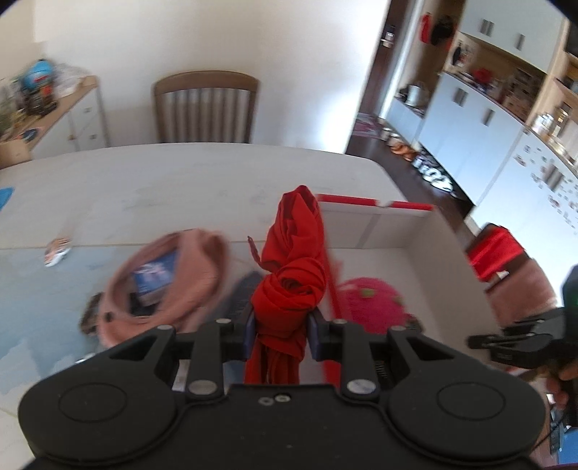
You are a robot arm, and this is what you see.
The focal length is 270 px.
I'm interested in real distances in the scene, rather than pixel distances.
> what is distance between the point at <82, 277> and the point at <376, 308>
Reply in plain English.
The point at <82, 277> and the point at <376, 308> sit about 390 millimeters from each other.
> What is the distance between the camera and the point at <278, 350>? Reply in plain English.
The point at <278, 350> has a depth from the camera of 122 millimeters.
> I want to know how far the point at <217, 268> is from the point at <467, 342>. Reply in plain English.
Between the point at <217, 268> and the point at <467, 342>, the distance is 337 millimeters.
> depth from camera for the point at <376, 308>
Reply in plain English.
From the viewpoint of this photo, the point at <376, 308> is 265 millimeters away.
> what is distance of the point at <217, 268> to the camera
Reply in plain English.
The point at <217, 268> is at a depth of 301 millimeters.
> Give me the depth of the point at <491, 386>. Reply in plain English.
From the lens, the point at <491, 386> is about 49 millimeters away.
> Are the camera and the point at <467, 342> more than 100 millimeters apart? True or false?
true
